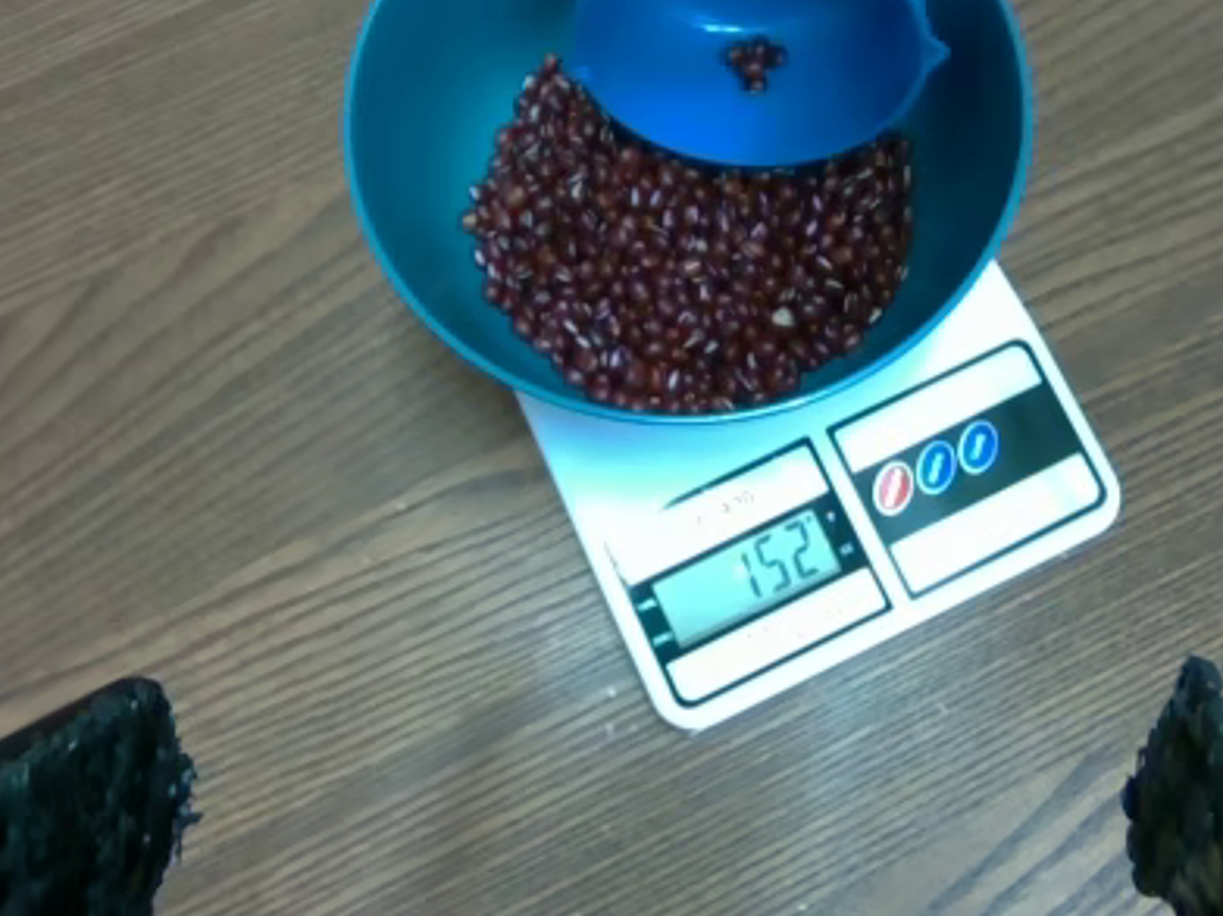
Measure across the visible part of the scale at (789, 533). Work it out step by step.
Real size: about 15.1 cm
Edges: (596, 571), (1054, 369)
Size in the image = sqrt((1054 - 596)^2 + (571 - 369)^2) = 501 px
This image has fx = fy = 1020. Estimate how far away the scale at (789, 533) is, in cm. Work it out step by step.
Depth = focal length * real size / size in the image = 1020 * 15.1 / 501 = 30.7 cm
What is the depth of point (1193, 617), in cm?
30.5
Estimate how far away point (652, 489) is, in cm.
30.2
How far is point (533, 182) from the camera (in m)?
0.30
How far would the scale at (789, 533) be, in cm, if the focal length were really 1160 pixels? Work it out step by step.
Depth = focal length * real size / size in the image = 1160 * 15.1 / 501 = 35.0 cm
